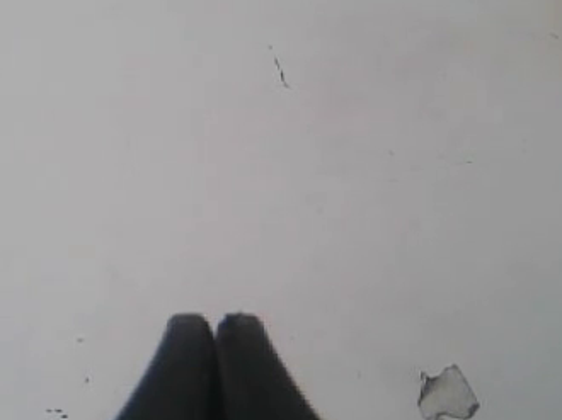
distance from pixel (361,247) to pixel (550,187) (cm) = 8.9
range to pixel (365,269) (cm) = 34.8
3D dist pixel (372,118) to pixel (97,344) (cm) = 17.9
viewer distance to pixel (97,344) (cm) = 32.6
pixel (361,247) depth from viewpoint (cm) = 35.8
